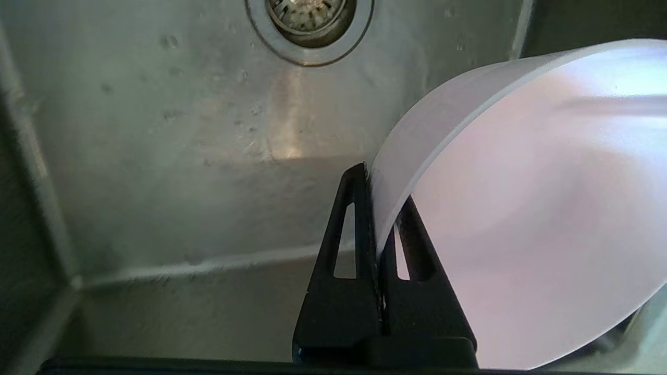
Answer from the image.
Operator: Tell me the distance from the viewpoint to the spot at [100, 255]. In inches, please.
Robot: 12.7 in
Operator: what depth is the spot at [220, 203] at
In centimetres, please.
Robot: 34.3 cm
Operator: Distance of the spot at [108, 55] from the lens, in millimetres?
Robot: 261 mm
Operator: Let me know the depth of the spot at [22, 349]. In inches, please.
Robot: 9.9 in
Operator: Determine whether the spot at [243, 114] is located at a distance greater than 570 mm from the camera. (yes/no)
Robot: no
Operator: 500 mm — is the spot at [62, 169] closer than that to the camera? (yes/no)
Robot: yes
